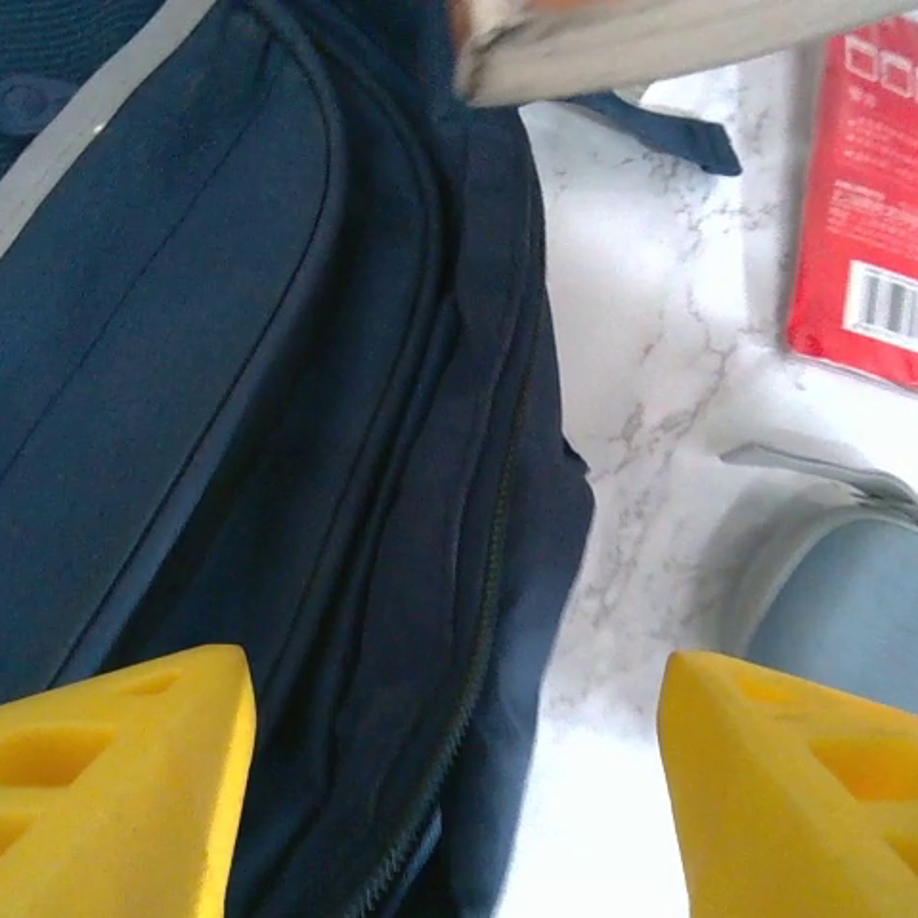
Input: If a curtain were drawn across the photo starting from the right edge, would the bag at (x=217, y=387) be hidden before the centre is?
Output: No
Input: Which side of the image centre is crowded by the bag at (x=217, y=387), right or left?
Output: Left
